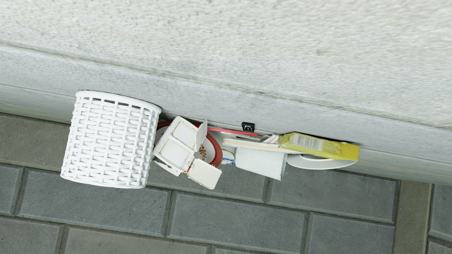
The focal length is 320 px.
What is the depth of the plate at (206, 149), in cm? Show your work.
Opposite edges: (156, 129), (222, 152)
Real size across the view ≈ 19.7 cm
Size in pixels = sqrt((222 - 156)^2 + (152 - 129)^2) = 70 px
Depth = focal length * real size / size in pixels = 320 * 19.7 / 70 = 90.1 cm
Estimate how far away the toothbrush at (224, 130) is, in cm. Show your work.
Opposite edges: (192, 123), (258, 135)
Real size across the view ≈ 19.9 cm
Size in pixels = sqrt((258 - 192)^2 + (135 - 123)^2) = 67 px
Depth = focal length * real size / size in pixels = 320 * 19.9 / 67 = 95.0 cm
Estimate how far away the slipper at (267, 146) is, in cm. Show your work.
Opposite edges: (222, 142), (301, 152)
Real size across the view ≈ 23.1 cm
Size in pixels = sqrt((301 - 222)^2 + (152 - 142)^2) = 80 px
Depth = focal length * real size / size in pixels = 320 * 23.1 / 80 = 92.4 cm
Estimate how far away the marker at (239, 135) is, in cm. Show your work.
Opposite edges: (221, 133), (262, 136)
Real size across the view ≈ 12.8 cm
Size in pixels = sqrt((262 - 221)^2 + (136 - 133)^2) = 41 px
Depth = focal length * real size / size in pixels = 320 * 12.8 / 41 = 99.9 cm
